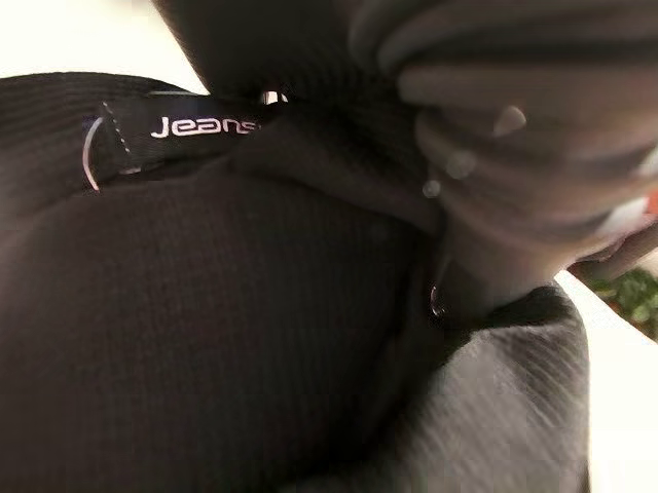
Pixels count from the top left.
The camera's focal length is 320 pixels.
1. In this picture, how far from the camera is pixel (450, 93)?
2.6in
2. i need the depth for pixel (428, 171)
3.6in
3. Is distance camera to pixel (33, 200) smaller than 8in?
yes
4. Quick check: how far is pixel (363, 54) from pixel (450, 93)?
0.8in
